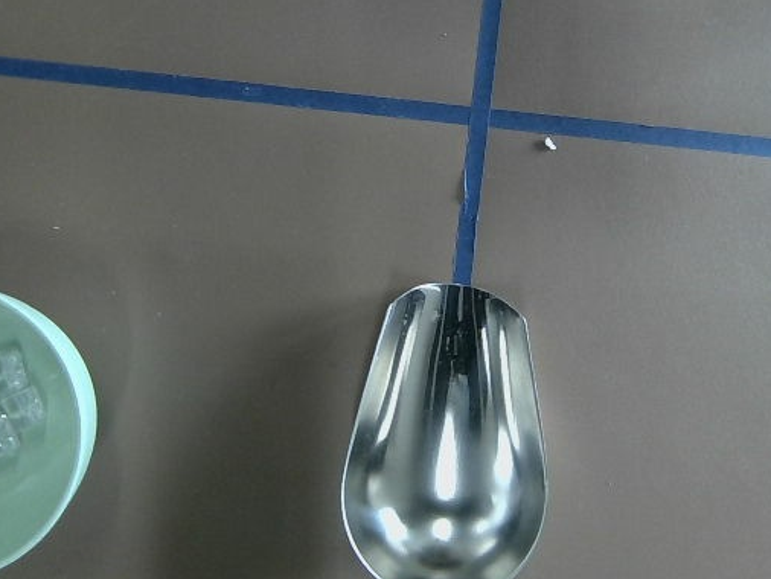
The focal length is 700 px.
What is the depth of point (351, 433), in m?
0.373
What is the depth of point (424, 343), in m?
0.362
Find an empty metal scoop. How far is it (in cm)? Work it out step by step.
Location: (447, 465)
Edges: (356, 424), (545, 467)
Apparent span = sqrt((545 - 356)^2 + (467 - 424)^2) = 194 px
True span: about 9.9 cm
Distance from the camera = focal length * true span / apparent span = 700 * 9.9 / 194 = 35.7 cm
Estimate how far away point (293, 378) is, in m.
0.373
